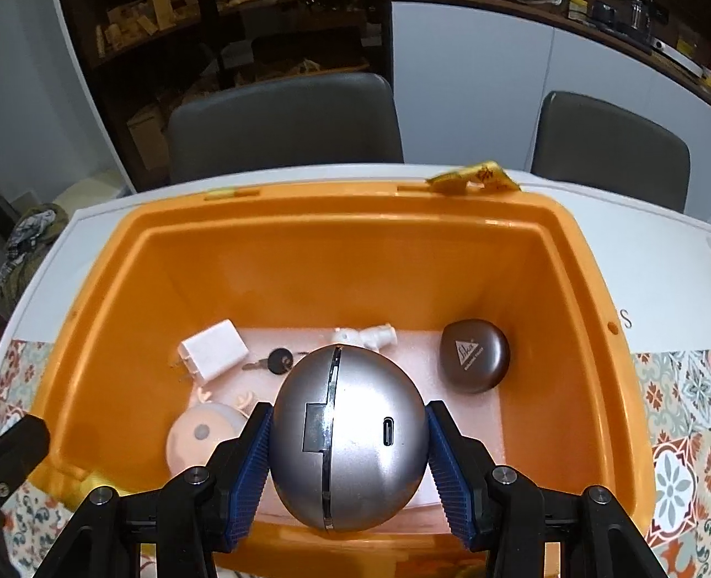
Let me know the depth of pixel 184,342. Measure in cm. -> 23.3 cm
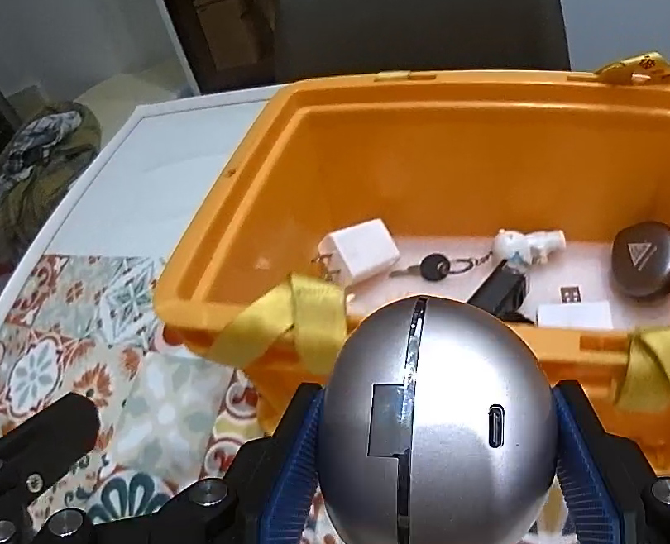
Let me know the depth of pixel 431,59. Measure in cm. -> 60.3 cm
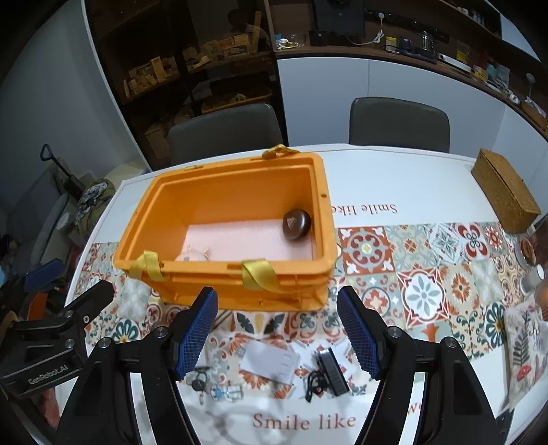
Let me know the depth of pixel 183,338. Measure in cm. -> 7.3 cm
